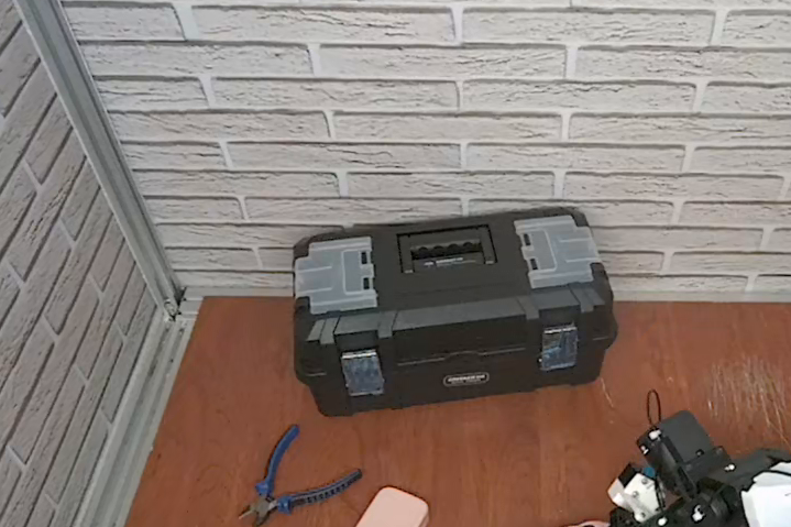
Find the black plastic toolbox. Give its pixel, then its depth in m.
(398, 310), 0.972 m
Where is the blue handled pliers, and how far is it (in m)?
(266, 501), 0.985 m
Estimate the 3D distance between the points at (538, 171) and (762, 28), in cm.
33.1
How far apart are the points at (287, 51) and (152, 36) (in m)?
0.158
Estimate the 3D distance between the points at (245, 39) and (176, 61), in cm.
9.6
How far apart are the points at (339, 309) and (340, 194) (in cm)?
24.9
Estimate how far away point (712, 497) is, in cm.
69.3
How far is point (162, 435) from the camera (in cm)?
106.6
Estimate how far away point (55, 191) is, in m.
0.964
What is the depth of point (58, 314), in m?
0.968
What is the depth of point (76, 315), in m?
1.006
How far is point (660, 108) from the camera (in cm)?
102.9
